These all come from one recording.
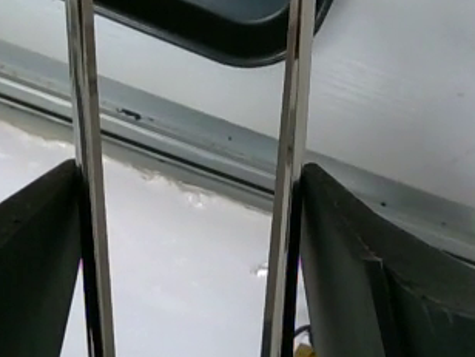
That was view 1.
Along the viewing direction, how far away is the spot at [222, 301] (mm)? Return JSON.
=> {"value_mm": 399}
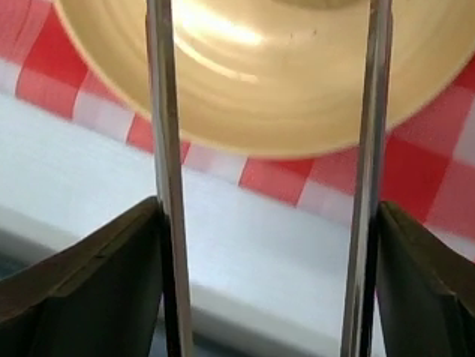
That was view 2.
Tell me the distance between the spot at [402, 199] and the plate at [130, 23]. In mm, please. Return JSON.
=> {"value_mm": 147}
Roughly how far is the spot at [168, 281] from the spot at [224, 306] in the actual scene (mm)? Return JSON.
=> {"value_mm": 161}
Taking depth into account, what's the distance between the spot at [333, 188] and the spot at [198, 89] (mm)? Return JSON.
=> {"value_mm": 76}
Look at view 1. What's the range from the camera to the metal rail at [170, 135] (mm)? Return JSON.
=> {"value_mm": 346}
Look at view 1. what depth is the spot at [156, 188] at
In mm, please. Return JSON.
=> {"value_mm": 358}
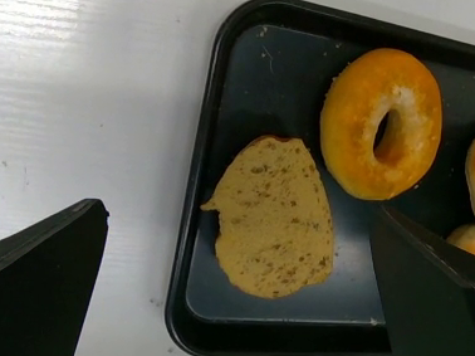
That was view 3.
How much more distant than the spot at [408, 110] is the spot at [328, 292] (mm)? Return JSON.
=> {"value_mm": 66}
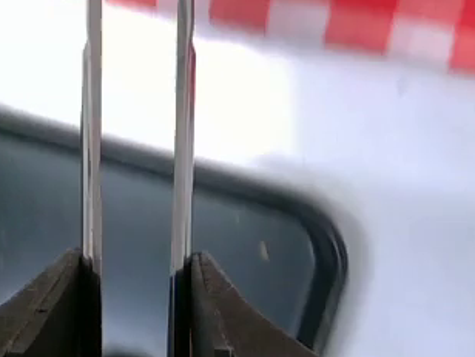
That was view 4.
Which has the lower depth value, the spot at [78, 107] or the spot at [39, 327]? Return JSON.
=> {"value": "spot at [39, 327]"}
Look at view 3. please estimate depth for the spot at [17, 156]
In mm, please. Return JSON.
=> {"value_mm": 293}
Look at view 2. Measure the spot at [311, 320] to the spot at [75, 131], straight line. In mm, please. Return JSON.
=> {"value_mm": 150}
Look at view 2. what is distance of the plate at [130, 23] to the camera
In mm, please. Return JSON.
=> {"value_mm": 267}
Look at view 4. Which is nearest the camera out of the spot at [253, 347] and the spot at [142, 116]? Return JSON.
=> {"value": "spot at [253, 347]"}
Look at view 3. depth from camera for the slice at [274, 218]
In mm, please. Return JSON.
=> {"value_mm": 321}
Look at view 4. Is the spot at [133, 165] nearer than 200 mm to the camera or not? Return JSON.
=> {"value": false}
